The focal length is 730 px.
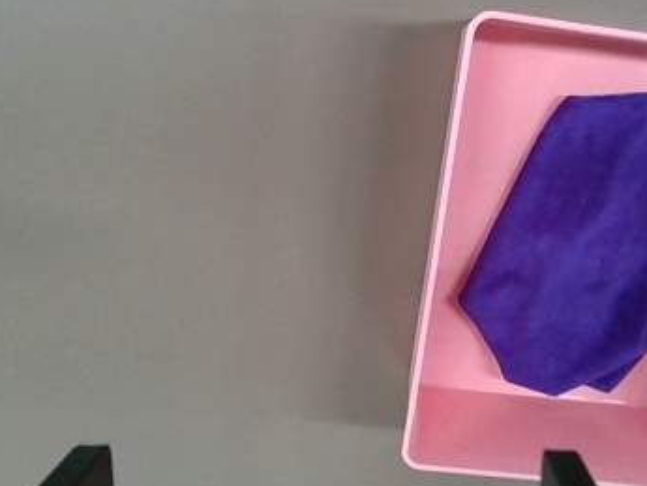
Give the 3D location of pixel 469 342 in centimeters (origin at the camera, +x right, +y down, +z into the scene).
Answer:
(12.3, 8.2, 60.3)

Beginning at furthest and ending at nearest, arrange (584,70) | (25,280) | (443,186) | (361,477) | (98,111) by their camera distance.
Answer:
(361,477) → (25,280) → (98,111) → (584,70) → (443,186)

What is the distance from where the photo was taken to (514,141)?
543 mm

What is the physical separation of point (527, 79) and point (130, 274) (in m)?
0.348

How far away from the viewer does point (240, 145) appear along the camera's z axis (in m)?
0.557

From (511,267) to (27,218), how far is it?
38.2 centimetres

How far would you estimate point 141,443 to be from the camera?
656 millimetres

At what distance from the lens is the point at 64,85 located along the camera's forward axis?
550mm

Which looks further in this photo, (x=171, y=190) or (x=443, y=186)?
(x=171, y=190)

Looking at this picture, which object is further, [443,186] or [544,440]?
[544,440]

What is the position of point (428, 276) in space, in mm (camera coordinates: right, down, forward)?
(72, 23, 491)

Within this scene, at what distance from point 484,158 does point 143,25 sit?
27.2cm

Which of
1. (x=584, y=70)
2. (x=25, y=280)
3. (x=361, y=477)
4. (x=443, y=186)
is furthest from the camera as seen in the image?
(x=361, y=477)

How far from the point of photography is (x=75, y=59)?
543 mm

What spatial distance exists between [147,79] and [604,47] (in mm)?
340

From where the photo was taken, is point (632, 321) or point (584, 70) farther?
point (632, 321)

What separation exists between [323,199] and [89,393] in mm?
266

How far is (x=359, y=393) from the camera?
62.5cm

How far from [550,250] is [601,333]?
8.2cm

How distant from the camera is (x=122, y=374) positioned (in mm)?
632

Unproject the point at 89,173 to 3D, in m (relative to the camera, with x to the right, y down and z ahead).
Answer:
(-0.179, -0.054, 0.572)

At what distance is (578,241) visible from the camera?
1.808 feet

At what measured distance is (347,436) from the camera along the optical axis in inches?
25.22
